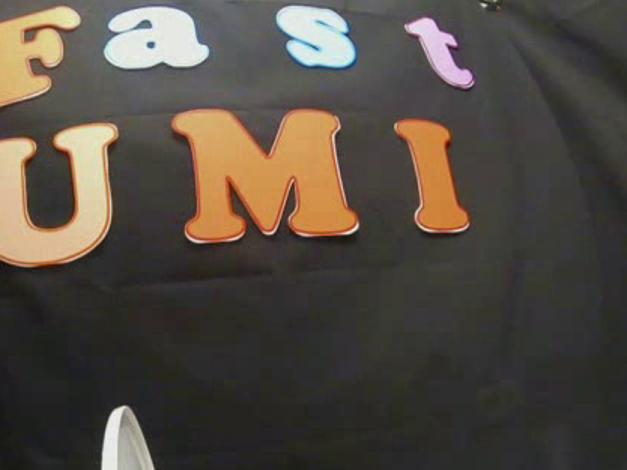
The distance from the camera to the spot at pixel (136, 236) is 96.1 cm.
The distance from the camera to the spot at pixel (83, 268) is 92.2 cm.
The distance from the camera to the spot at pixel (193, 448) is 94.0 cm.
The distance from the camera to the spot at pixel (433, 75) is 135.2 cm.
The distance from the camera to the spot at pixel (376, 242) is 114.3 cm.
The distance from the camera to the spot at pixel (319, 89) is 119.2 cm.
